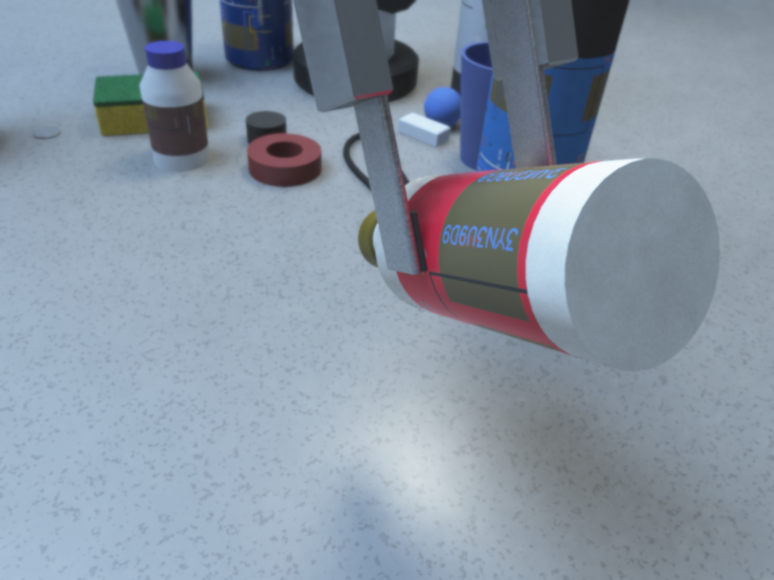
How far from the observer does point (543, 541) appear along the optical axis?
0.30 meters

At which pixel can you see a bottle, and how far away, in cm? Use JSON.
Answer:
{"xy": [173, 109], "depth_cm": 51.4}

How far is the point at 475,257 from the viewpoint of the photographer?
189 mm

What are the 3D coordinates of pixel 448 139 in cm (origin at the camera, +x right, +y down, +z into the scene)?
(6.1, -14.9, 62.6)

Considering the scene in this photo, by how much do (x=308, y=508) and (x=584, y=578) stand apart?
0.430 ft

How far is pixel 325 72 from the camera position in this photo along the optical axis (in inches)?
8.10

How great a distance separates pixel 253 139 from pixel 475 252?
17.53 inches

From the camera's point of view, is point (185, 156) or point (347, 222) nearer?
point (347, 222)

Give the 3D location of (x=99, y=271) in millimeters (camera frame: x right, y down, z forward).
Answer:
(-198, -13, 436)

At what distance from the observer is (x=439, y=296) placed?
219 mm

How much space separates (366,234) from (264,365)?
12.6cm

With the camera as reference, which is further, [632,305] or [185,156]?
[185,156]

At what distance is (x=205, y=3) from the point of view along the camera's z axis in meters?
0.94

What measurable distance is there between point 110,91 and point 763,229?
0.59 meters

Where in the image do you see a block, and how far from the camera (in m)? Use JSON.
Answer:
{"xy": [424, 130], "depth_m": 0.613}

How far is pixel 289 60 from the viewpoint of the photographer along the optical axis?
2.473 feet

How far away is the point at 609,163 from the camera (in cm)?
16.7

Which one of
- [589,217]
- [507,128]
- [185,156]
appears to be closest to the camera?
[589,217]

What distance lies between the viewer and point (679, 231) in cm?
17.1
